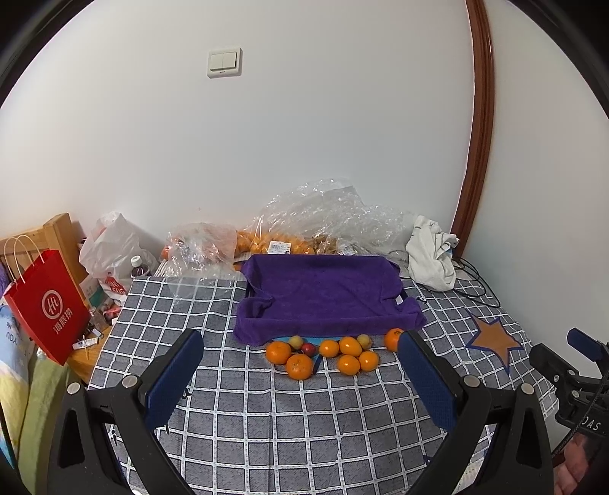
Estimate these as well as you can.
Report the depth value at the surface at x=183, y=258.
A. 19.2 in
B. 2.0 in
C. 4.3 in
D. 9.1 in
A
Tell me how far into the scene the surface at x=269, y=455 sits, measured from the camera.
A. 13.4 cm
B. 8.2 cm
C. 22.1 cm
C
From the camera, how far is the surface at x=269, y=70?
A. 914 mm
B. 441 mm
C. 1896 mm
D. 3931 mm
B
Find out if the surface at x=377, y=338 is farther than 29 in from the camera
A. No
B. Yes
A
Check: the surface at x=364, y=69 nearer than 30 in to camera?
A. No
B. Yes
B
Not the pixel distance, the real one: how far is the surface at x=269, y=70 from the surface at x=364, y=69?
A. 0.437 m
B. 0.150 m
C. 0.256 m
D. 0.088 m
C
